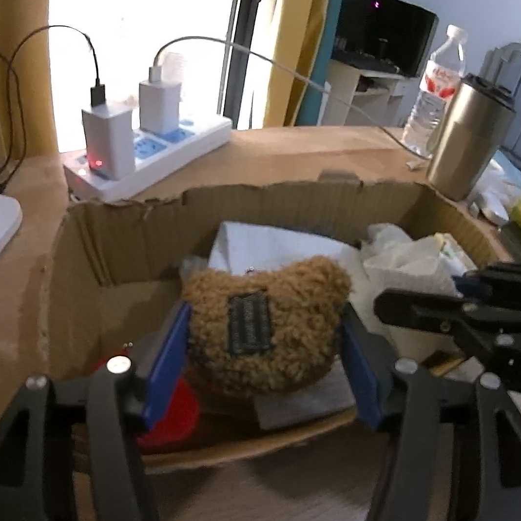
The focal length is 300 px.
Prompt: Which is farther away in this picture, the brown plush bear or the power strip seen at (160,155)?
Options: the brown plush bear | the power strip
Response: the power strip

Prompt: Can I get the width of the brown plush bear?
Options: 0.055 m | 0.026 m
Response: 0.055 m

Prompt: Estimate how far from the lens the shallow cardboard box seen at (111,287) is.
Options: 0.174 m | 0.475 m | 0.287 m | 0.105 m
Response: 0.174 m

